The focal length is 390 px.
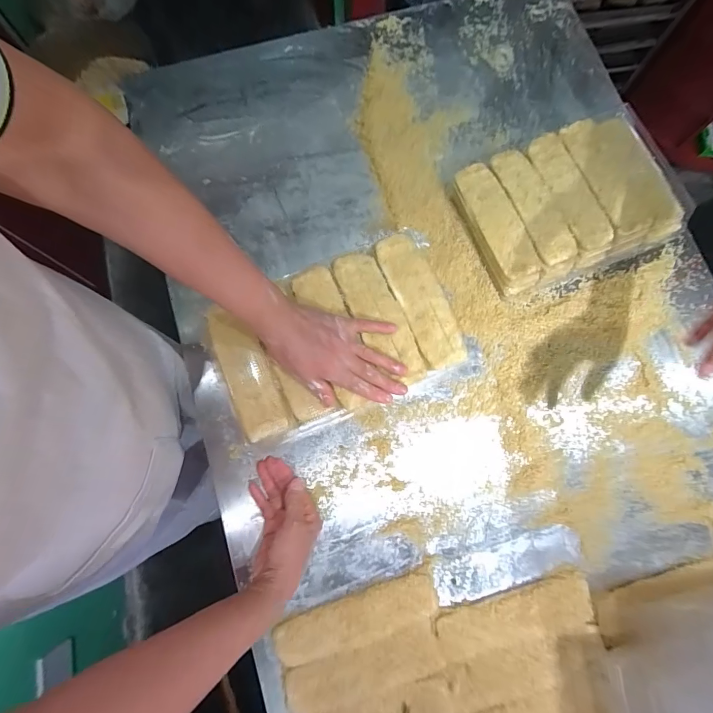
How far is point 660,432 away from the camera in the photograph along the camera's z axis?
54.4cm

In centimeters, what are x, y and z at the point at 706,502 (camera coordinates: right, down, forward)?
(48.0, 20.1, 52.5)

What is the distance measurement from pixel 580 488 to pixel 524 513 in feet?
0.284

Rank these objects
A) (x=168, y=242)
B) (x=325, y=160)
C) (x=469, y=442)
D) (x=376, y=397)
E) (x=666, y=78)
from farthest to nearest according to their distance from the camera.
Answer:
1. (x=666, y=78)
2. (x=325, y=160)
3. (x=469, y=442)
4. (x=376, y=397)
5. (x=168, y=242)

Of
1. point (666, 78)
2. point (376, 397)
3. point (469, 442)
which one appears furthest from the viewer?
point (666, 78)

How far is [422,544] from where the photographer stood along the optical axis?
20.30 inches

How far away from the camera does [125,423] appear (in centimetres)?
35.3

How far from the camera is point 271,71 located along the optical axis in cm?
68.7

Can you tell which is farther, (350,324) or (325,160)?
(325,160)

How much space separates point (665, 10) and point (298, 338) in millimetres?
1549

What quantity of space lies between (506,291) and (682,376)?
0.927 feet

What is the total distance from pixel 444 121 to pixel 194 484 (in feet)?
2.427

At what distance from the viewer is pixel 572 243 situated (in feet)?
1.831

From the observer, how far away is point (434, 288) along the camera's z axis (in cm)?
51.5

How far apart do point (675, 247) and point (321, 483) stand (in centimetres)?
64.7

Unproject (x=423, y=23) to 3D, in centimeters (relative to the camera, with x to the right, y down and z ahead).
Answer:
(12.0, -59.4, 70.7)

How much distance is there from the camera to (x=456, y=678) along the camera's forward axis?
1.558 feet

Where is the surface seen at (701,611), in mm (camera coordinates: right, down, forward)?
(387, 286, 426)

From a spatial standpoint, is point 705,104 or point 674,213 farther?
point 705,104

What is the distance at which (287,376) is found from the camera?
501 millimetres

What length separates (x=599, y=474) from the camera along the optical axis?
1.753 ft

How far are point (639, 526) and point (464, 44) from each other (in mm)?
830

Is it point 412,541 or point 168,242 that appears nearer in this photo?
point 168,242
